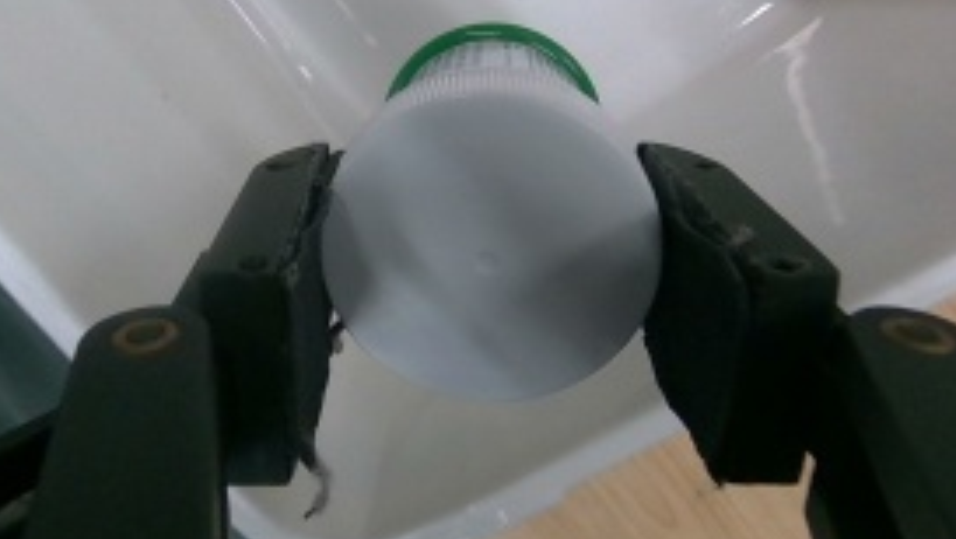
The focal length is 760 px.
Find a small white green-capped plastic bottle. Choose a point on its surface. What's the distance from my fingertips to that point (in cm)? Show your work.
Where the fingertips would meet: at (482, 208), depth ~ 11.2 cm
Small white green-capped plastic bottle: at (492, 225), depth ~ 7.7 cm
Forward = object depth - fingertip depth = 7.7 - 11.2 = -3.5 cm
Right of the fingertips ~ -0.2 cm
Down from the fingertips ~ 0.0 cm
Distance = sqrt(forward**2 + right**2 + down**2) = sqrt((-3.5)**2 + (-0.2)**2 + 0.0**2) = 3.5 cm
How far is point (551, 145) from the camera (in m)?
0.075
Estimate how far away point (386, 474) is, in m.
0.148
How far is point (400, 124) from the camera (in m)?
0.076
